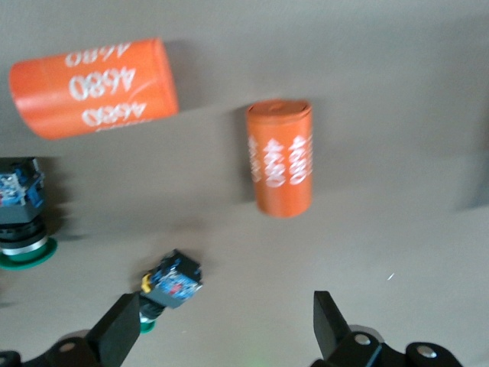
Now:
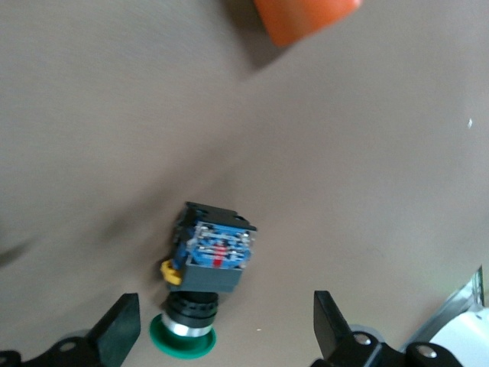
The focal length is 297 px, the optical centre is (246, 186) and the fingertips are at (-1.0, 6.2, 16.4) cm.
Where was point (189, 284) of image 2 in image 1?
[152, 296]
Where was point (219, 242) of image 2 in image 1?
[177, 284]
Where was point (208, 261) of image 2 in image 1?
[167, 290]
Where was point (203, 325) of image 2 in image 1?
[150, 318]
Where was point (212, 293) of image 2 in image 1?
[162, 305]
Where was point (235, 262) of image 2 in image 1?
[182, 296]
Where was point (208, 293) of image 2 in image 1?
[160, 304]
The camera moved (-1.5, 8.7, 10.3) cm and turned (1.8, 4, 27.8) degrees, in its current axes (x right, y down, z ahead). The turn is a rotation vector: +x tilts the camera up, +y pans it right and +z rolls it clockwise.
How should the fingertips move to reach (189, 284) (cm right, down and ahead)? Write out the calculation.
In image 1: (152, 296)
Lens distortion: small
With the camera's turn undone = (152, 296) rotated by (-1.8, -4, -27.8) degrees = (195, 346)
Disparity in y = 346 - 284 = 62 px
Pixels from centre = 346 - 186 = 160 px
Depth = (focal length × move down - pixels from centre × move ahead) / disparity = (297 × 8.7 - 160 × 10.3) / 62 = (2583.9 - 1648) / 62 = 935.9 / 62 = 15.1 cm
Right of the camera = (x - centre x) × depth / focal length = (189 - 246) × 15.1 / 297 = -2.9 cm
Down from the camera = (y - centre y) × depth / focal length = (284 - 186) × 15.1 / 297 = 5.0 cm
From the fingertips = (right, down, depth) - fingertips = (-2.9, 5.0, 15.1) - (-1.0, 6.2, 16.4) = (-1.9, -1.2, -1.3) cm
Would closing now pinch that exact spot? maybe
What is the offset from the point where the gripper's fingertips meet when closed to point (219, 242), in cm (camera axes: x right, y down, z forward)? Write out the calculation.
In image 1: (177, 284)
Lens distortion: small
With the camera's turn undone = (177, 284) rotated by (-1.8, -4, -27.8) degrees = (212, 322)
Disparity in y = 322 - 242 = 80 px
Pixels from centre = 322 - 186 = 136 px
Depth = (focal length × move down - pixels from centre × move ahead) / disparity = (297 × 8.7 - 136 × 10.3) / 80 = (2583.9 - 1400.8) / 80 = 1183.1 / 80 = 14.8 cm
Right of the camera = (x - centre x) × depth / focal length = (219 - 246) × 14.8 / 297 = -1.3 cm
Down from the camera = (y - centre y) × depth / focal length = (242 - 186) × 14.8 / 297 = 2.8 cm
From the fingertips = (right, down, depth) - fingertips = (-1.3, 2.8, 14.8) - (-1.0, 6.2, 16.4) = (-0.3, -3.4, -1.6) cm
Would closing now pinch that exact spot? no
